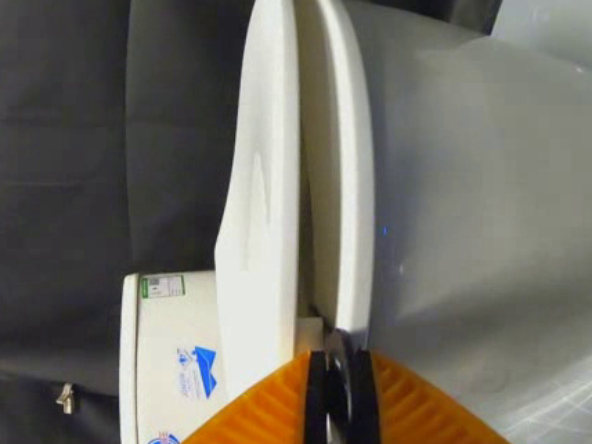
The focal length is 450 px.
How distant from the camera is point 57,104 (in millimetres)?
660

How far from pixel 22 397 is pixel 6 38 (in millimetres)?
1228

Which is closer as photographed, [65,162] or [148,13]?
[148,13]

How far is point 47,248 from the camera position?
86.9 cm

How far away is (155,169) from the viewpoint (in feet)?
2.577

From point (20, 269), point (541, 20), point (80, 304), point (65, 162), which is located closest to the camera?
point (541, 20)

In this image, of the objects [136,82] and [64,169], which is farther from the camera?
[64,169]

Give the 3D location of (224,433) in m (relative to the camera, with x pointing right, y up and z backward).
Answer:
(-0.019, -0.061, -0.102)

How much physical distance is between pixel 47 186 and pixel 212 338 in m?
0.486

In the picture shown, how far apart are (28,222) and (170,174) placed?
1.107ft

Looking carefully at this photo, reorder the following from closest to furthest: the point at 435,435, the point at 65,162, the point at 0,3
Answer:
the point at 435,435 < the point at 0,3 < the point at 65,162

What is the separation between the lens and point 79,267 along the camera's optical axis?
0.923 meters

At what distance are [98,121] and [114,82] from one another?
0.085 meters

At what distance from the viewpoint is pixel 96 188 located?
79.2 centimetres

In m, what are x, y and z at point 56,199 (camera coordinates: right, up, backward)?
(-0.466, 0.038, -0.792)

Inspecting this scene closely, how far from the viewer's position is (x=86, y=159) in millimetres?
746

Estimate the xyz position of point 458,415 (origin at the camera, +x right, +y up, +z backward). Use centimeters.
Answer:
(4.0, -5.8, -10.2)

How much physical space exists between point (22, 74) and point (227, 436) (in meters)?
0.742

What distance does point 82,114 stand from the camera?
683 mm

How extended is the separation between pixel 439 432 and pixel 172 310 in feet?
1.740

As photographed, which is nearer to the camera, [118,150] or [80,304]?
[118,150]

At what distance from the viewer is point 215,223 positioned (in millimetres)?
903

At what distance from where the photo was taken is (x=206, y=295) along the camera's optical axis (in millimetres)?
599
